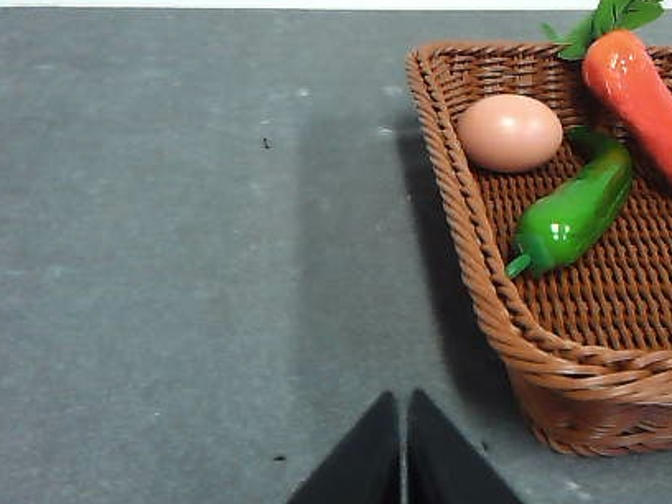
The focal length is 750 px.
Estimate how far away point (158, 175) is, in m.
0.423
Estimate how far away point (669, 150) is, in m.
0.396
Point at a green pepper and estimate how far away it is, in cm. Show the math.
Position in the image: (562, 223)
Opposite edges: (543, 197), (604, 230)
Size in the image = √((604 - 543)² + (230 - 197)²) = 69 px
Actual size ≈ 3.3 cm
Distance = focal length × actual size / size in the image = 750 × 3.3 / 69 = 35.9 cm
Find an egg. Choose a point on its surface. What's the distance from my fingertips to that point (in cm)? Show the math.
Where the fingertips would meet: pixel (410, 411), depth ≈ 12.3 cm
Egg: pixel (511, 132), depth ≈ 40.5 cm
Forward = object depth - fingertip depth = 40.5 - 12.3 = 28.2 cm
Right of the fingertips ≈ 5.7 cm
Down from the fingertips ≈ -8.3 cm
Straight-line distance = √(forward² + right² + down²) = √(28.2² + 5.7² + (-8.3)²) = 29.9 cm
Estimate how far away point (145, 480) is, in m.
0.251
